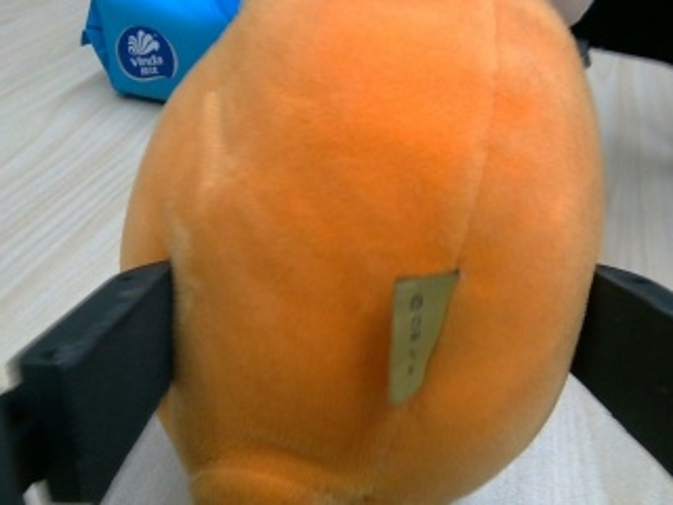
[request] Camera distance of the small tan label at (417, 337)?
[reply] I'd estimate 65 millimetres.
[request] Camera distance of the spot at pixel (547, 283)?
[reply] I'd estimate 67 millimetres.
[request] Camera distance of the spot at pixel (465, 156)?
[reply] I'd estimate 63 millimetres.
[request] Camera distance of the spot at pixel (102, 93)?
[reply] I'd estimate 267 millimetres.
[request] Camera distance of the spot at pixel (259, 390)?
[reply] I'd estimate 71 millimetres.
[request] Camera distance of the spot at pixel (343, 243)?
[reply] I'd estimate 64 millimetres.
